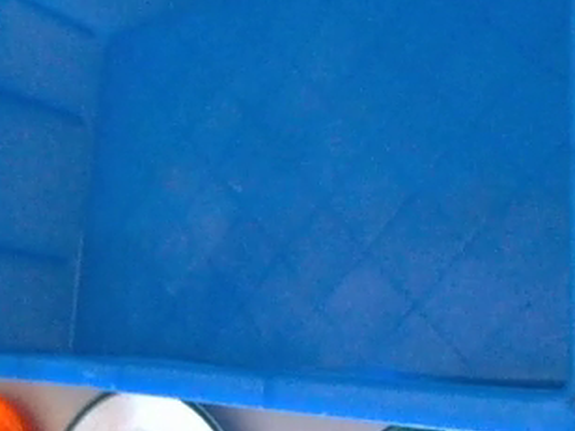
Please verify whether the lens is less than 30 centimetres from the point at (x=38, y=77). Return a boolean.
false

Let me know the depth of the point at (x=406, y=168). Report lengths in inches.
13.0 inches

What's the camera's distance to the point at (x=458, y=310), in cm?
30.0 centimetres

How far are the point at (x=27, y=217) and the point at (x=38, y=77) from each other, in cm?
8.8 centimetres

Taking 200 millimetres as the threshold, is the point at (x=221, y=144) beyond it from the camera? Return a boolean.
true

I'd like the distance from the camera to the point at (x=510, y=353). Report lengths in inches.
11.1 inches

